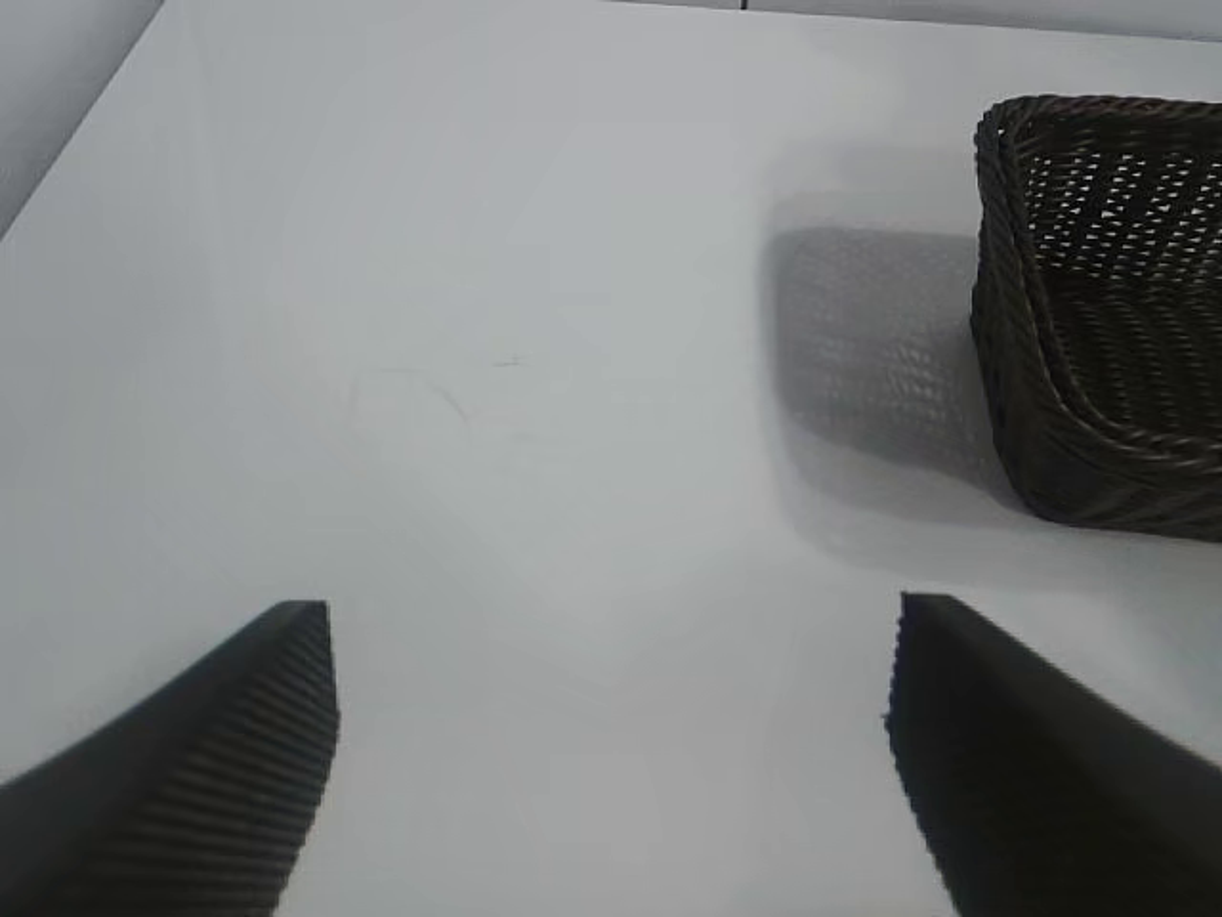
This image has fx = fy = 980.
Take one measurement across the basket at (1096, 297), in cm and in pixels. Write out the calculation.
True span ~ 18.7 cm
Edges: (1096, 98), (1096, 526)
Apparent span = 526 - 98 = 428 px
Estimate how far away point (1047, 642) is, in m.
0.386
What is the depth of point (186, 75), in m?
0.581
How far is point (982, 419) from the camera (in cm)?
45.4
